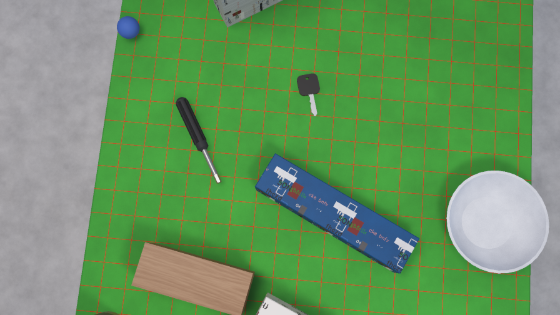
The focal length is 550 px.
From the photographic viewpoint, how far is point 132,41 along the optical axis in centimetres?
68.1

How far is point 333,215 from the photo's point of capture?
0.608m

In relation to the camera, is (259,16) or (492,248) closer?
(492,248)

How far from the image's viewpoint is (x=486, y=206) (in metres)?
0.643

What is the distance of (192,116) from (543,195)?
1147mm

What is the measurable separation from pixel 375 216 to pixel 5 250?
46.03 inches

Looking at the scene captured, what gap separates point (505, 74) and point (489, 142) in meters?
0.090

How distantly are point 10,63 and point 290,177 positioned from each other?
3.961ft

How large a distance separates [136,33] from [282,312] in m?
0.370

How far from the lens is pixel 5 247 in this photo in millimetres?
1431

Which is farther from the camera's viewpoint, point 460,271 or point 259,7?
point 259,7

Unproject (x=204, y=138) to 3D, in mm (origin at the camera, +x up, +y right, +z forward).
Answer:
(22, -89, 649)

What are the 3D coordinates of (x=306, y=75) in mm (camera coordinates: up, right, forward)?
(100, 32, 671)

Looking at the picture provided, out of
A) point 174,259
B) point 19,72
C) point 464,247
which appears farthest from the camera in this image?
point 19,72

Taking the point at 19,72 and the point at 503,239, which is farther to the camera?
the point at 19,72

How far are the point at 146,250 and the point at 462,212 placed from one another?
14.11 inches

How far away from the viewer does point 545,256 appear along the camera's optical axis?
4.701ft

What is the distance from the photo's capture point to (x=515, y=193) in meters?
0.633

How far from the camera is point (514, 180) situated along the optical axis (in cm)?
62.2

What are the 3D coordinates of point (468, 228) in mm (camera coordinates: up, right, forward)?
(-82, 218, 639)

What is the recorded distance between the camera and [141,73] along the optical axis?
67.4cm

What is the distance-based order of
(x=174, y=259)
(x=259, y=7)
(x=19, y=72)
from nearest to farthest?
1. (x=174, y=259)
2. (x=259, y=7)
3. (x=19, y=72)

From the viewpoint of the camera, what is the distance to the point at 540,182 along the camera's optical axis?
4.811 feet
